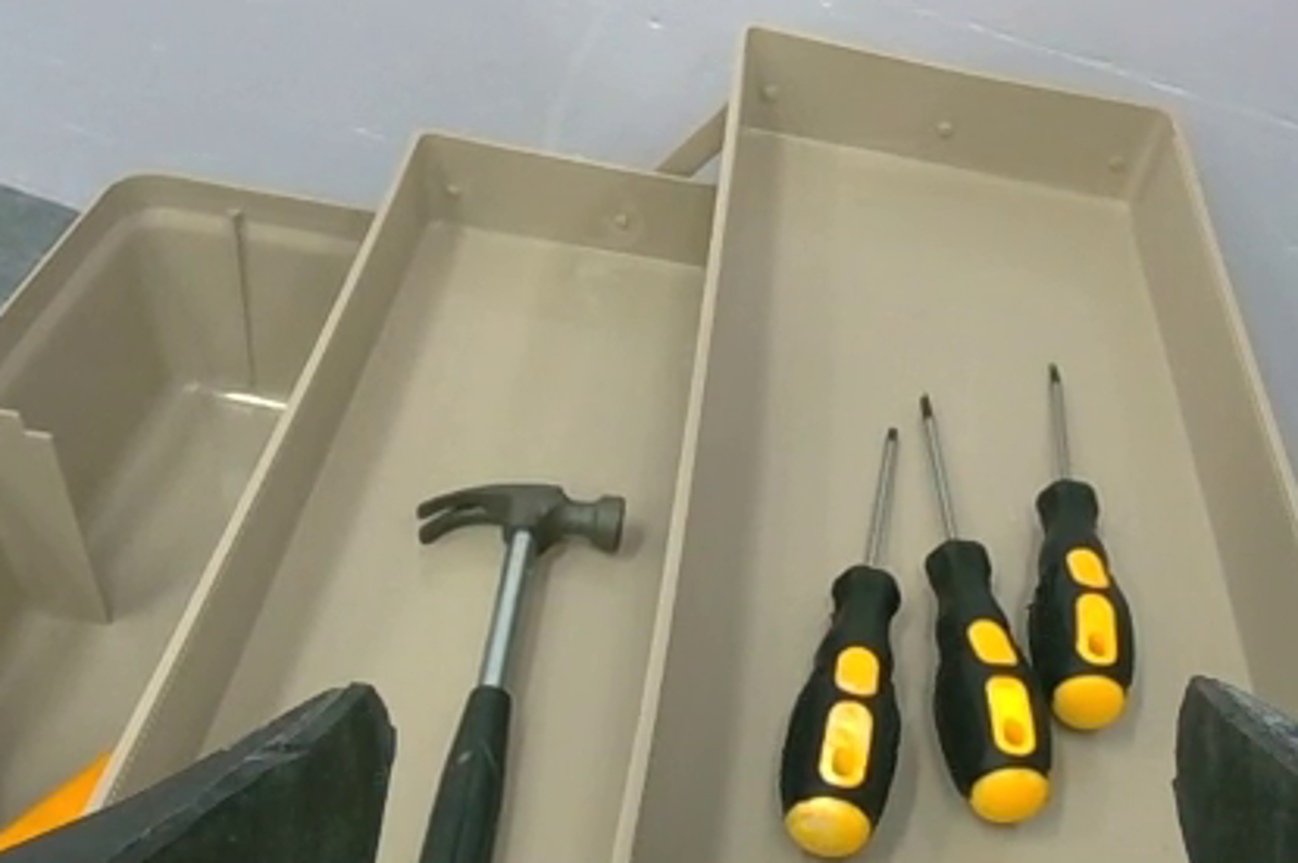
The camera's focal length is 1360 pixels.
The black-and-yellow screwdriver handle at (839, 755) has a width of 2.4 centimetres.
The vector from the hammer at (536, 514) to the toolbox at (39, 586) has a length of 22.9 centimetres.
By my estimate, the black-and-yellow screwdriver handle at (839, 755) is 29.2 centimetres from the camera.
From the camera's viewpoint, the closer of the hammer at (536, 514) and the toolbox at (39, 586) is the hammer.
